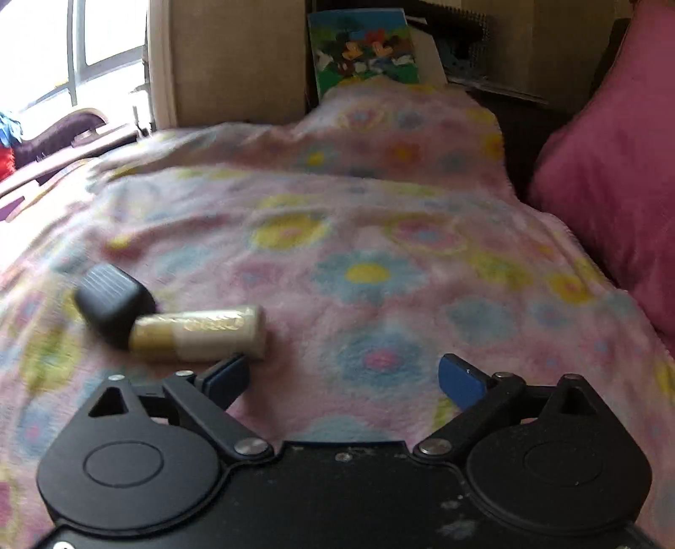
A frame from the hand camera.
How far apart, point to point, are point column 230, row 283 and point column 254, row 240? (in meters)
~0.052 meters
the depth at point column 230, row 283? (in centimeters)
~20.7 centimeters
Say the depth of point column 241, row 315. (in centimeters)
~15.9 centimeters
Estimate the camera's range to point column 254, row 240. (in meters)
~0.245 meters
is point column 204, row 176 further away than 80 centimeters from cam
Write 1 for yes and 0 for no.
0
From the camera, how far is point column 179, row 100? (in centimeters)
~61.8 centimeters
